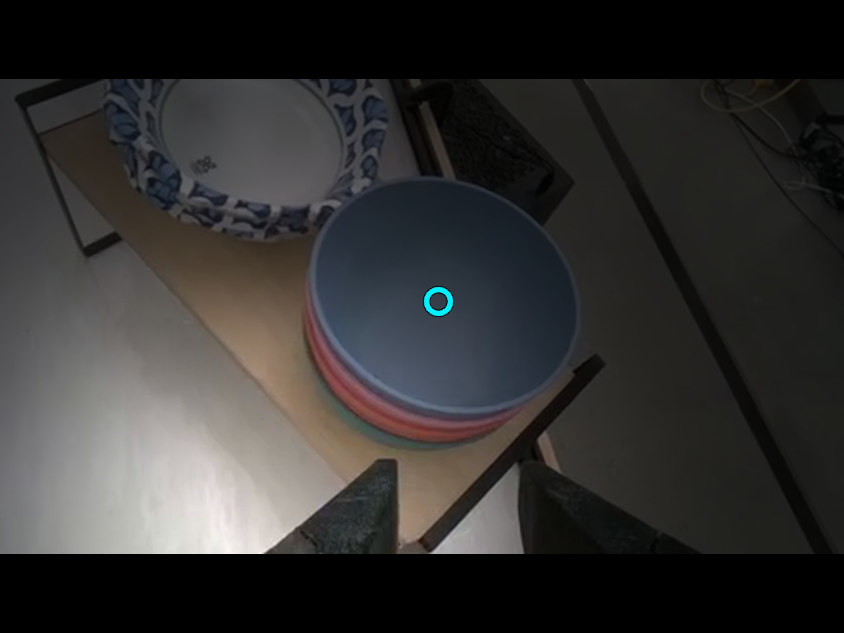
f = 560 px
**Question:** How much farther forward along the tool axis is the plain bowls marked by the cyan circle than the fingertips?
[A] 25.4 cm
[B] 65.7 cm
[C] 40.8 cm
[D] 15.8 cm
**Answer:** A

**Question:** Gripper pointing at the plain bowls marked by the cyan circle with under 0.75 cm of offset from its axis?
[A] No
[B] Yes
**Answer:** A

